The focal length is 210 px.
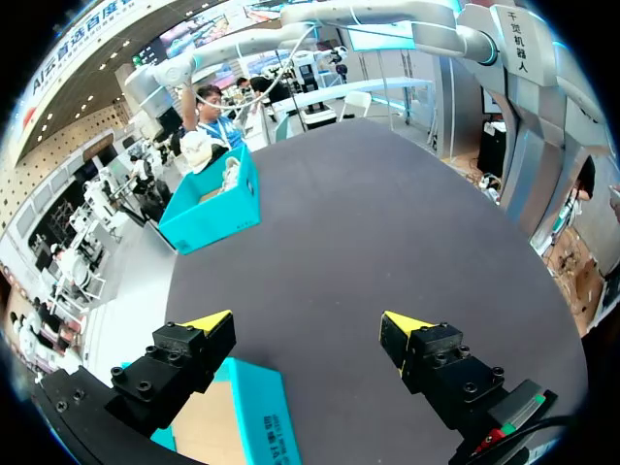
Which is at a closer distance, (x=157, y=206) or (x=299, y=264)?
(x=299, y=264)

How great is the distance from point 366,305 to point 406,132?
2.895m

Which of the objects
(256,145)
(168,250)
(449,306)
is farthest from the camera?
(256,145)

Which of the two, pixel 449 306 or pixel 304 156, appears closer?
pixel 449 306

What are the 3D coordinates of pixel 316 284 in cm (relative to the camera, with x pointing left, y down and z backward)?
(-1.4, 10.6, -40.6)

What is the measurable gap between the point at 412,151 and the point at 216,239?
2.433 ft

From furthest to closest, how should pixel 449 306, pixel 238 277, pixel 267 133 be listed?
1. pixel 267 133
2. pixel 238 277
3. pixel 449 306

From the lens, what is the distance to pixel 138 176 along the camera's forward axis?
394.1 cm

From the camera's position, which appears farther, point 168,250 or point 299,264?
point 168,250

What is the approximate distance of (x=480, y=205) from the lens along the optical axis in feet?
1.344

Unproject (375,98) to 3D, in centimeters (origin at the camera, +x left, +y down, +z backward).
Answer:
(-156.7, -318.8, -394.6)

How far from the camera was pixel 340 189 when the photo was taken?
598mm

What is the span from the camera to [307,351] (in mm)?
314

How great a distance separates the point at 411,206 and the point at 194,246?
0.646m

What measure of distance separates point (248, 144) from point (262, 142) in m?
0.178

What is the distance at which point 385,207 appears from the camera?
0.499 metres

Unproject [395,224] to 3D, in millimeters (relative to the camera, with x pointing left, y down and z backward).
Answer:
(-200, -19, -452)

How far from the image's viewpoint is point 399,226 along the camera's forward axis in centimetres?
44.6

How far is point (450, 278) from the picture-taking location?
1.066ft

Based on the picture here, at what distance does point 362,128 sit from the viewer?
2.980ft

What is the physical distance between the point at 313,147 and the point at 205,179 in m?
0.507

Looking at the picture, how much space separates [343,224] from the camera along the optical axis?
0.498 m

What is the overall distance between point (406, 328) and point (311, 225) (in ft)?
1.477
